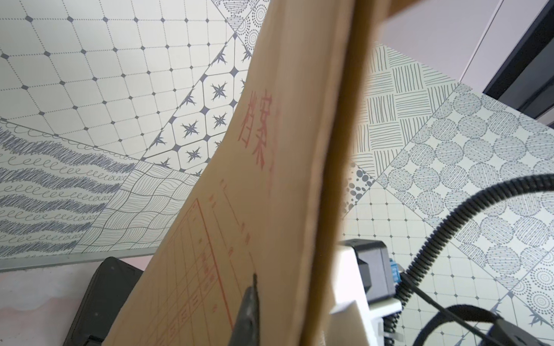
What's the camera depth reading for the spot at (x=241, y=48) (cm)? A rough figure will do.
About 57 cm
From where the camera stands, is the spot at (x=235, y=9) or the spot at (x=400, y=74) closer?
The spot at (x=235, y=9)
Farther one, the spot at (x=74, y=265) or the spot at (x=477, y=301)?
The spot at (x=477, y=301)
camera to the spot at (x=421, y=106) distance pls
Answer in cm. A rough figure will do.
About 75 cm
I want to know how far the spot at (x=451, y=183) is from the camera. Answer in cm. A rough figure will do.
About 70 cm
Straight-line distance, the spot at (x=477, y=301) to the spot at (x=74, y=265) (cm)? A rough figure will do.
About 92 cm
